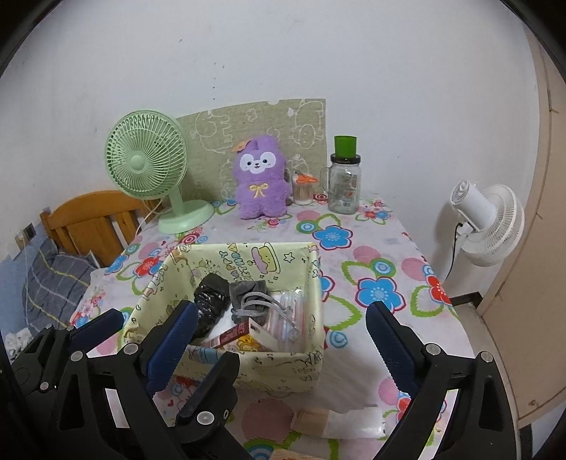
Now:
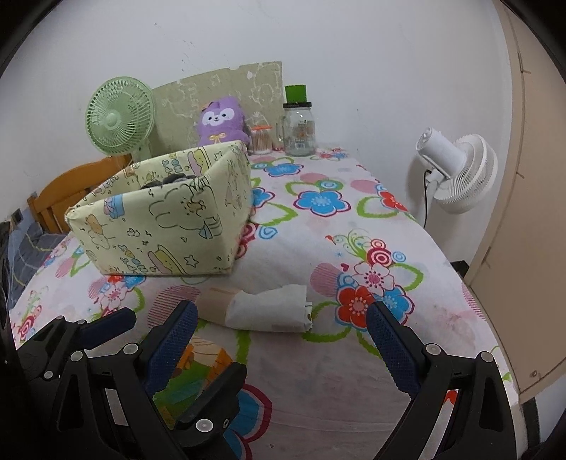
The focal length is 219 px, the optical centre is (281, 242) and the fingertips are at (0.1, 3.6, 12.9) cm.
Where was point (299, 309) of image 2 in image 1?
[377, 427]
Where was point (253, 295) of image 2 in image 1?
[341, 415]
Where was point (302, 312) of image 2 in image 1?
[380, 429]
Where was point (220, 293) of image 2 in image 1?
[316, 416]
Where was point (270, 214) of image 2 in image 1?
[336, 314]
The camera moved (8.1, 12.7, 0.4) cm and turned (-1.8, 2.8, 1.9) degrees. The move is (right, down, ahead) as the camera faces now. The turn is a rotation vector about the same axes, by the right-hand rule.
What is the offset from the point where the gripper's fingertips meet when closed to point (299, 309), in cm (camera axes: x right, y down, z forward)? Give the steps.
Same point in image 1: (377, 427)
Lens distortion: too large to triangulate
Estimated depth ≈ 14.5 cm
Right of the camera ≈ 1.2 cm
Down from the camera ≈ 4.6 cm
From the fingertips = (right, down, depth) − fingertips = (1.2, 4.6, 14.5) − (0.1, 3.6, 12.9) = (1.1, 1.0, 1.6) cm
Would the fingertips close on that exact spot? maybe
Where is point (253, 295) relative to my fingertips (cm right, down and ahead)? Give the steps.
Same point in image 1: (341, 415)
Lens distortion: too large to triangulate
Estimated depth ≈ 16.6 cm
Right of the camera = (x − centre x) × depth ÷ focal length = (253 − 281) × 16.6 ÷ 219 = -2.1 cm
Down from the camera = (y − centre y) × depth ÷ focal length = (295 − 242) × 16.6 ÷ 219 = 4.0 cm
From the fingertips = (right, down, depth) − fingertips = (-2.1, 4.0, 16.6) − (0.1, 3.6, 12.9) = (-2.2, 0.4, 3.7) cm
Would the fingertips close on that exact spot? no
